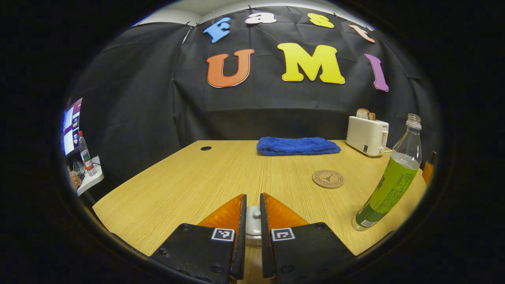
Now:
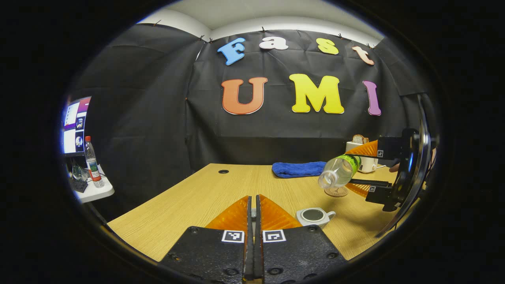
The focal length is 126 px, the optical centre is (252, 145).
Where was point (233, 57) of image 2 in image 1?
[219, 35]
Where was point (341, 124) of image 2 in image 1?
[342, 95]
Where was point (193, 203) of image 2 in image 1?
[161, 181]
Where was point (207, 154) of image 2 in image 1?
[195, 131]
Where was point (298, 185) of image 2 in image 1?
[281, 164]
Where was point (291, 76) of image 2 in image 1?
[279, 45]
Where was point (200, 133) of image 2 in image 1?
[188, 111]
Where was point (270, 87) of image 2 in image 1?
[257, 58]
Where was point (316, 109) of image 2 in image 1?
[310, 77]
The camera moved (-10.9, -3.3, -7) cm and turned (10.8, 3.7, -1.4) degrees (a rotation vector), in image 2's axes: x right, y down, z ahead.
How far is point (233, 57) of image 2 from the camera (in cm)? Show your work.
Same point in image 1: (219, 35)
Lens distortion: too large to triangulate
Estimated depth ≈ 72.4 cm
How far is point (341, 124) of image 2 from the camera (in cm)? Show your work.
Same point in image 1: (342, 95)
Lens distortion: too large to triangulate
Estimated depth ≈ 60.6 cm
